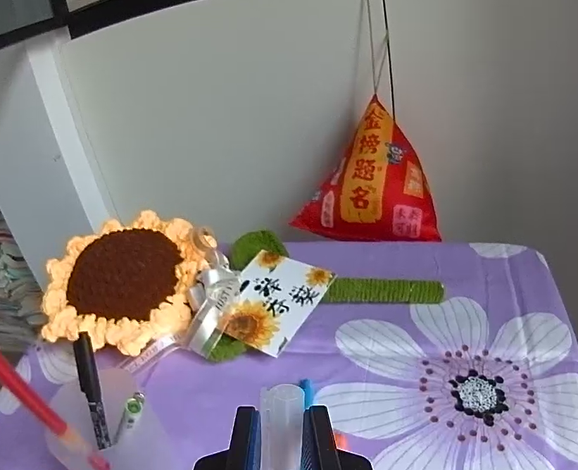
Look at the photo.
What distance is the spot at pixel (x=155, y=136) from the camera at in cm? 70.9
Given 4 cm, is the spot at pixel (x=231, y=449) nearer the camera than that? Nope
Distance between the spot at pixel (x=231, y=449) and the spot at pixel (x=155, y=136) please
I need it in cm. 69.0
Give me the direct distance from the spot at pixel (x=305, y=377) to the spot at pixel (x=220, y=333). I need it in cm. 8.3
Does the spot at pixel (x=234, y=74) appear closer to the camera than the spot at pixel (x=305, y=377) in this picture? Nope
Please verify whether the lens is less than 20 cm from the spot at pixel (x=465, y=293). Nope
